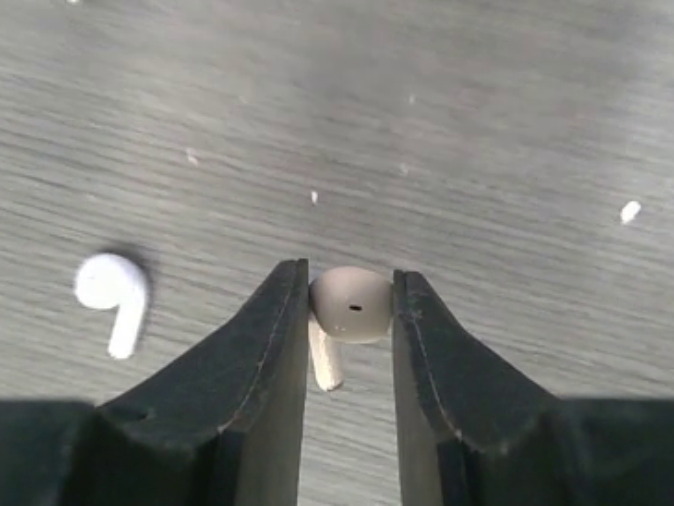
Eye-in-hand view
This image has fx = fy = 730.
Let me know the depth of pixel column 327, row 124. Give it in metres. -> About 0.185 m.
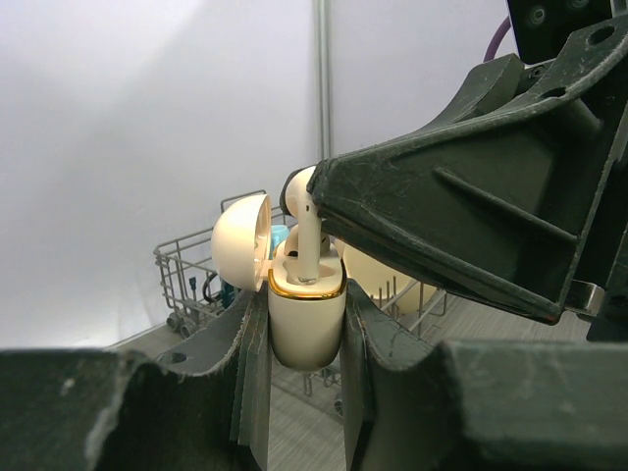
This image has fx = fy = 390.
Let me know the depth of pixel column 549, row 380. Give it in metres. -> About 0.033 m.
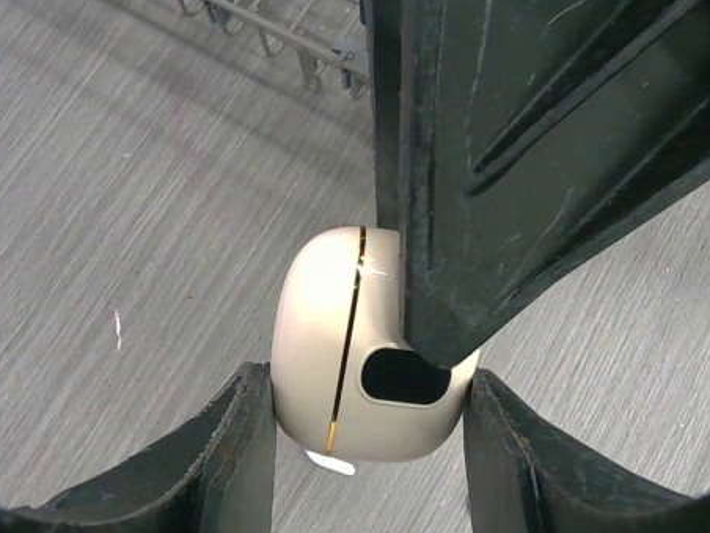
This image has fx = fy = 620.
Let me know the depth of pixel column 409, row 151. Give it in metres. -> About 0.100 m.
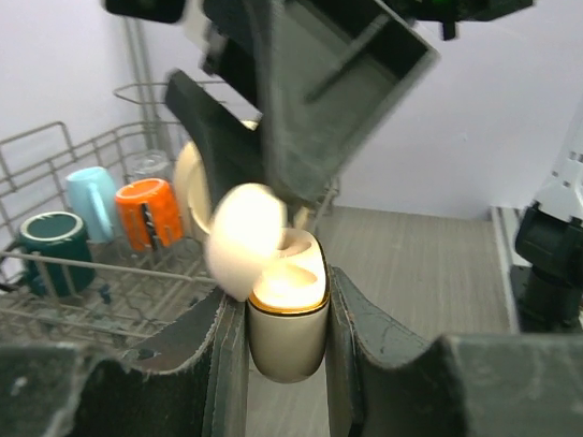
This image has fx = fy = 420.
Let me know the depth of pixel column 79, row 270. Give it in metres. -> About 0.554 m.
